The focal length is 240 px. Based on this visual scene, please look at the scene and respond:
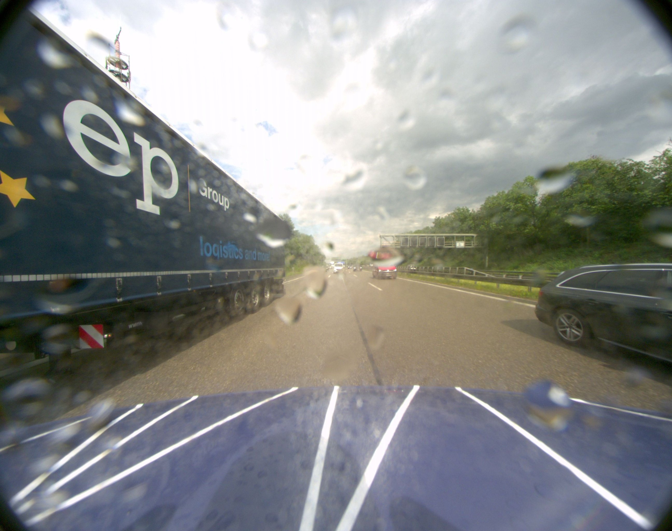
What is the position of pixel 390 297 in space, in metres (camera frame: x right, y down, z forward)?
(2.63, 1.44, 11.73)

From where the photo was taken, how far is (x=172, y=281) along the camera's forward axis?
389cm

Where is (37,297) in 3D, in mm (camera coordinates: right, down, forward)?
(-2766, 265, 2175)

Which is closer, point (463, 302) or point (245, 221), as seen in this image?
point (245, 221)

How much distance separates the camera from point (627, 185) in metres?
32.1

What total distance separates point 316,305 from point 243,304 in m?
3.43

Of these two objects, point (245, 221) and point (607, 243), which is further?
point (607, 243)

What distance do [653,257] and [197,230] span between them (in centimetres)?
4399

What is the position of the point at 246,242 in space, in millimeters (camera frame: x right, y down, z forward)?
(-2820, -789, 7305)

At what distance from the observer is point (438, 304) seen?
924 centimetres

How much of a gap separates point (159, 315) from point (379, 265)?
79.1 feet

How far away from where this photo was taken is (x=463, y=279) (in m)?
14.7

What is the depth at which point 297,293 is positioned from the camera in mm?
14464

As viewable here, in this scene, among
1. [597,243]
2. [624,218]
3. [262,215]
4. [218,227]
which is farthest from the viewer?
[597,243]

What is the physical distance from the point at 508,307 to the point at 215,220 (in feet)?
23.3

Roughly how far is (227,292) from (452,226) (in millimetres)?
72154

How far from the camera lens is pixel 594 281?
13.1 ft

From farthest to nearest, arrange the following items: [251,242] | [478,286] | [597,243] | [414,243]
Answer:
[414,243] → [597,243] → [478,286] → [251,242]

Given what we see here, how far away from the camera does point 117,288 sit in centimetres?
298

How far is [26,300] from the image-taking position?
6.90ft

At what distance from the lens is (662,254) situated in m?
26.1

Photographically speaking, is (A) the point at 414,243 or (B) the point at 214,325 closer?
(B) the point at 214,325

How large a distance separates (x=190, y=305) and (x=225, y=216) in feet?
7.57
